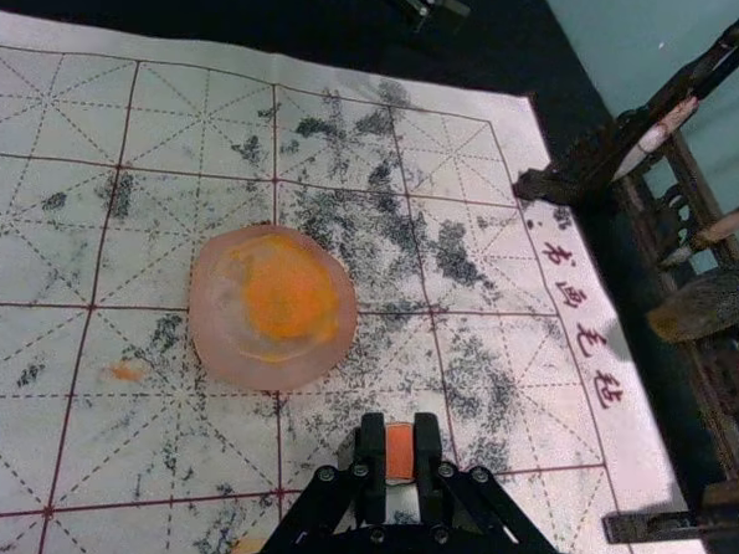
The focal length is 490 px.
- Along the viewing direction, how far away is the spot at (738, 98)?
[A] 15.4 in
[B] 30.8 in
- A
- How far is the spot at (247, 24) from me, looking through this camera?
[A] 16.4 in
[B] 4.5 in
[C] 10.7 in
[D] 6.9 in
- A
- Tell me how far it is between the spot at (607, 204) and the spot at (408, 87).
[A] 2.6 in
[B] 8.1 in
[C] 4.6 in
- B
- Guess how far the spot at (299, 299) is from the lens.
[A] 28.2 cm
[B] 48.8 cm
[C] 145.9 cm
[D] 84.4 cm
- A
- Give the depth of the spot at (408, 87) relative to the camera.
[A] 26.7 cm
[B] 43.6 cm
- B
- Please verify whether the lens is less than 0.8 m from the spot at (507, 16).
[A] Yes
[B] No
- A
